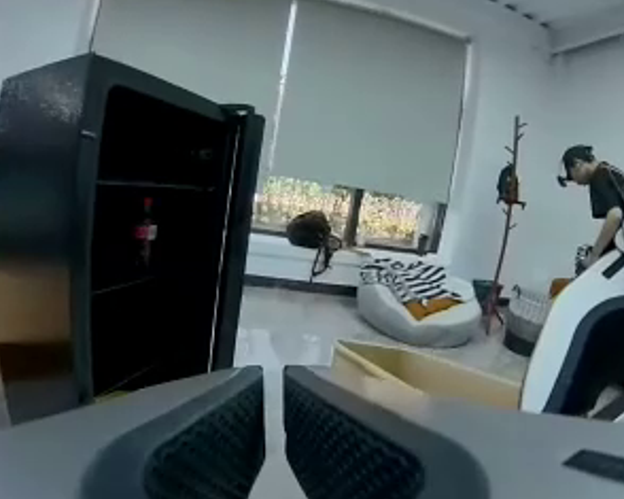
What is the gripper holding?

The gripper isn't holding anything.

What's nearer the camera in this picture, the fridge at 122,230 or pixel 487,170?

fridge at 122,230

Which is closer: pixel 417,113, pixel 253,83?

pixel 253,83

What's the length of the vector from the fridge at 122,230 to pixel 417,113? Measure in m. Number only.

2.67

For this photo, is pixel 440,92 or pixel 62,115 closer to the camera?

pixel 62,115

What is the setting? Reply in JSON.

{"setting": "indoor room with white walls and a shiny pale floor"}

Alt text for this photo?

A gripper's view of a room with an open black cabinet-like fridge, a bean bag and a person in a cap.

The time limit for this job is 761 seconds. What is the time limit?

The time limit is 761 seconds.

